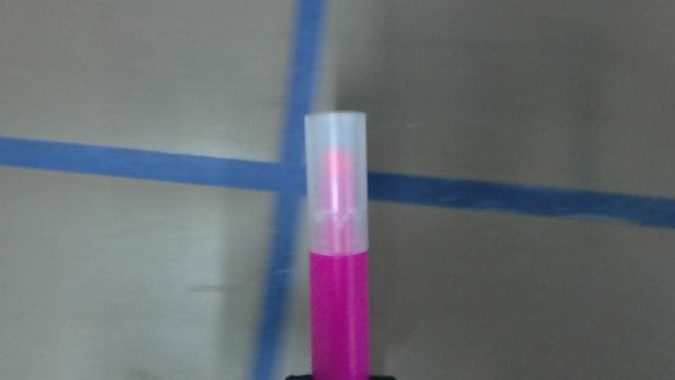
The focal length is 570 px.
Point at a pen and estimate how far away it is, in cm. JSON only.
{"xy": [335, 133], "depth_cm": 14.3}
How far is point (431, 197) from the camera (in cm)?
20.2
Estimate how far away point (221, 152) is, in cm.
20.3
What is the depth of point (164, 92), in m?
0.202
